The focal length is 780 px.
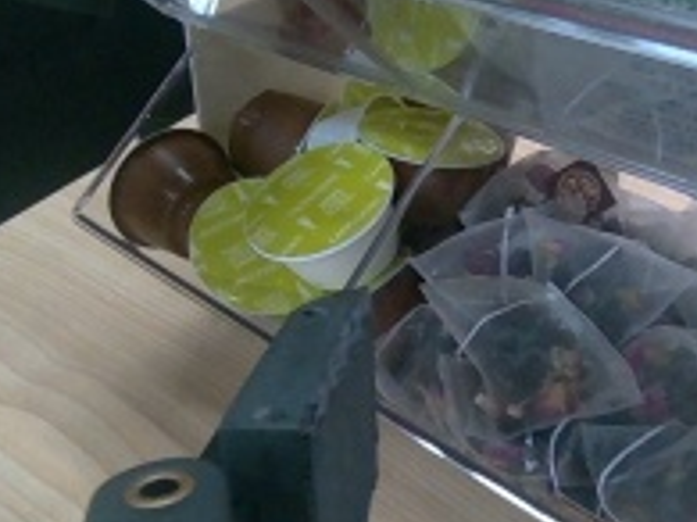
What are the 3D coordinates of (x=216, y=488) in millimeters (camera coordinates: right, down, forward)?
(-11, 20, 69)

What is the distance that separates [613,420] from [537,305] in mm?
40

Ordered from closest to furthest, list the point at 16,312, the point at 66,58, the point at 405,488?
1. the point at 405,488
2. the point at 16,312
3. the point at 66,58

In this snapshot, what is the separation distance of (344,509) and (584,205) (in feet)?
0.647

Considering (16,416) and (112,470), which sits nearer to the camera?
(112,470)

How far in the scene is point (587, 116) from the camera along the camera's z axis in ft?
0.609

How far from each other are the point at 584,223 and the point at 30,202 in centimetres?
107.9

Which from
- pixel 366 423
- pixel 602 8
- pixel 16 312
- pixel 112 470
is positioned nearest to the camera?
pixel 366 423

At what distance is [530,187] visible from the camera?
259 mm

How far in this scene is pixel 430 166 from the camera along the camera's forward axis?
247mm

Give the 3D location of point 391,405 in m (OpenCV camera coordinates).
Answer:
(0.015, 0.048, 0.255)

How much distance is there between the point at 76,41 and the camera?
1138mm

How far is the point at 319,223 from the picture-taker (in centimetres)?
25.7

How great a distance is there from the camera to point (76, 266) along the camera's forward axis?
424 mm

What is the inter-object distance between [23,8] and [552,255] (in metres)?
1.010

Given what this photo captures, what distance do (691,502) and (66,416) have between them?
0.257 metres

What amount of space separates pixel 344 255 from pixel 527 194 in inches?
2.55

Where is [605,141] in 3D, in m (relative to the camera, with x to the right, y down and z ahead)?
(0.064, -0.030, 0.187)

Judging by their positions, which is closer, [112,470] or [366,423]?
[366,423]

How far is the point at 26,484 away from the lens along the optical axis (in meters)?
0.320

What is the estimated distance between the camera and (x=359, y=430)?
0.287 feet

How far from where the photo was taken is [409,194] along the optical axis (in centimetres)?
24.5
